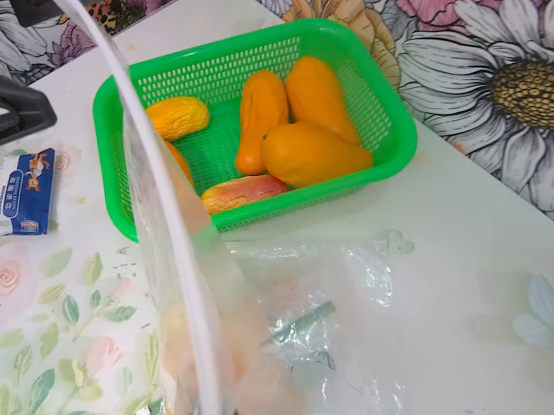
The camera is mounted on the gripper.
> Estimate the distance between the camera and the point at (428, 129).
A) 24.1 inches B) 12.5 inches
A
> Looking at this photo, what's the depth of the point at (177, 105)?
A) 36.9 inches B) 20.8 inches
B
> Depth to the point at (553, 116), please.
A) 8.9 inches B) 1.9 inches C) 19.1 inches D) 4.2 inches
C
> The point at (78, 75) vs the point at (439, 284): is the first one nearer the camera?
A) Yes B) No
B
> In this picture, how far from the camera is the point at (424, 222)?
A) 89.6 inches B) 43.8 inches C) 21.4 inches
C
